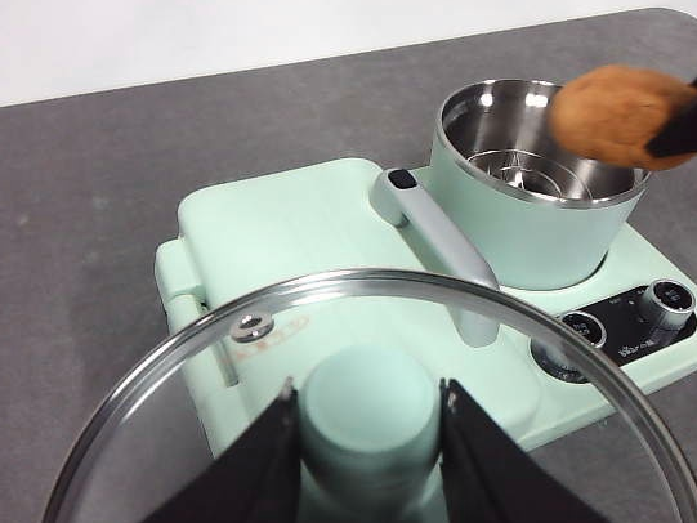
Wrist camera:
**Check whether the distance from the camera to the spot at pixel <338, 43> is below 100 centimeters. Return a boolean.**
true

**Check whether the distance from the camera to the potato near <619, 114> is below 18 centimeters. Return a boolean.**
false

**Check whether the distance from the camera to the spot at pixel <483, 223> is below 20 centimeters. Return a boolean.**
false

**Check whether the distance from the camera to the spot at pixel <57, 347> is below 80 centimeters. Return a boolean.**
true

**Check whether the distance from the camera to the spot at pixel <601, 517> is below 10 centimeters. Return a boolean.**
true

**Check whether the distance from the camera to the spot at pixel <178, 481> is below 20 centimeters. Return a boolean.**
true

